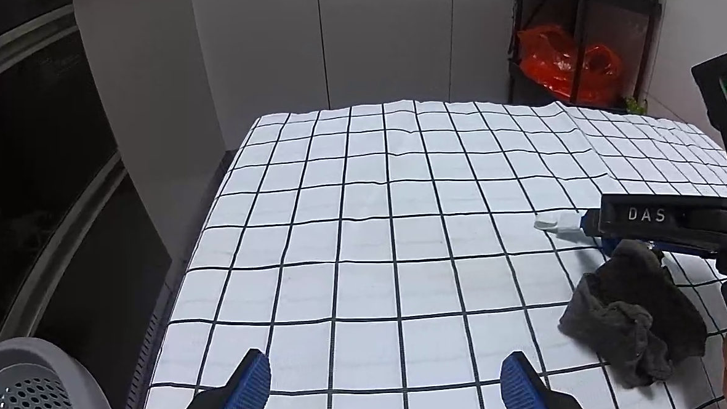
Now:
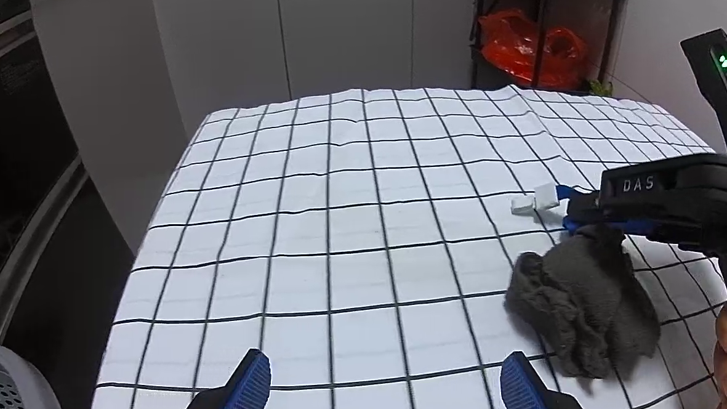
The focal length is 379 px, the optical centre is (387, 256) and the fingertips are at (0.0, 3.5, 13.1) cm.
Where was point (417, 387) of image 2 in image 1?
[483, 393]
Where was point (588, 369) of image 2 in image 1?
[652, 374]
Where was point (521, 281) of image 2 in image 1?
[584, 293]
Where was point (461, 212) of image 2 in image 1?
[518, 226]
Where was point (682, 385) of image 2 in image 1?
[719, 395]
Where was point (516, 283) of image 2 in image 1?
[579, 295]
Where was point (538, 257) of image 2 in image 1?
[595, 270]
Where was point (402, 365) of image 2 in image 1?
[468, 372]
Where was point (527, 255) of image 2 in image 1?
[587, 269]
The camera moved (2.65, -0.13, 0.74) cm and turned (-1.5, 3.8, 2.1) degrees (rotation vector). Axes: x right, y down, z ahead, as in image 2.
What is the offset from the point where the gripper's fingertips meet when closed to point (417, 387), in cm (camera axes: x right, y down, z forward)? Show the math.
Same point in image 1: (483, 393)
Lens distortion: too large to triangulate
Depth ≈ 18.2 cm
Right of the camera ≈ 1.5 cm
Down from the camera ≈ 6.5 cm
Offset = (right, down, depth) − fingertips = (1.5, 6.5, 18.2) − (0.0, 3.5, 13.1) = (1.5, 3.0, 5.1) cm
Between the fingers? no
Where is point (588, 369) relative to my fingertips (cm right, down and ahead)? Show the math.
Same point in image 1: (652, 374)
Lens distortion: too large to triangulate
Depth ≈ 17.3 cm
Right of the camera ≈ 10.6 cm
Down from the camera ≈ 6.0 cm
Offset = (right, down, depth) − fingertips = (10.6, 6.0, 17.3) − (0.0, 3.5, 13.1) = (10.6, 2.5, 4.2) cm
Between the fingers? no
